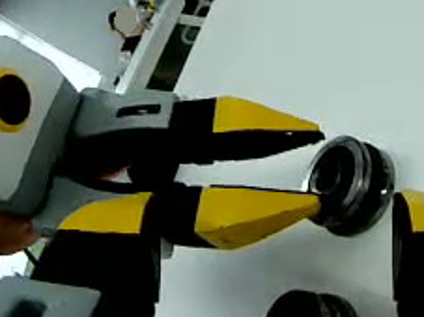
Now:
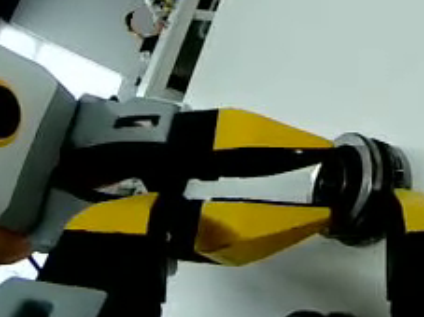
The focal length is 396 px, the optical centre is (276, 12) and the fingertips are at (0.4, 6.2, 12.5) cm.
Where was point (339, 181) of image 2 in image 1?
[332, 177]
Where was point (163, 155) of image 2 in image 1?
[164, 141]
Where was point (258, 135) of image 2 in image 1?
[253, 120]
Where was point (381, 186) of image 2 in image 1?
[370, 183]
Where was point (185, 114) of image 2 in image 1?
[184, 103]
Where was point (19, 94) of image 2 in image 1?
[30, 84]
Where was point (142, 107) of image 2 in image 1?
[143, 97]
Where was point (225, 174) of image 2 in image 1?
[220, 157]
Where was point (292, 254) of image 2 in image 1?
[283, 237]
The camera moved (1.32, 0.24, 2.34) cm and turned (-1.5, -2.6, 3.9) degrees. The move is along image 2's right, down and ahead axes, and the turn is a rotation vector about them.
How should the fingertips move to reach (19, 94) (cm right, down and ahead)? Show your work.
Same point in image 1: (30, 84)
Lens distortion: too large to triangulate
Depth ≈ 13.3 cm
Right of the camera ≈ -10.4 cm
Down from the camera ≈ 3.3 cm
From the fingertips = (right, down, depth) − fingertips = (-10.4, 3.3, 13.3) − (0.4, 6.2, 12.5) = (-10.8, -2.9, 0.8) cm
Between the fingers? no
